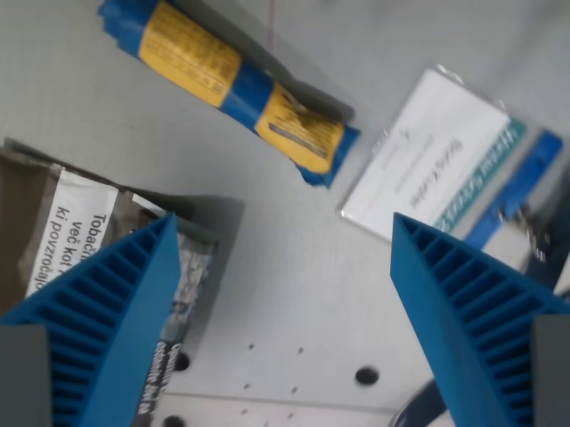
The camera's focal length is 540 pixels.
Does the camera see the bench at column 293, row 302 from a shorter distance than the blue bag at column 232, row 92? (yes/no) no
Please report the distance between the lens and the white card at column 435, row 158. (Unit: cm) ~33.5 centimeters
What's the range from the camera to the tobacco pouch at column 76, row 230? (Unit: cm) ~35.0 centimeters
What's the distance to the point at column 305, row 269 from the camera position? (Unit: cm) ~36.7 centimeters
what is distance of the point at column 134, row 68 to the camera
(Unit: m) ~0.313 meters
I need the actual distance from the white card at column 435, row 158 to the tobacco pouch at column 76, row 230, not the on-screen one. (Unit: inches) ~9.2 inches
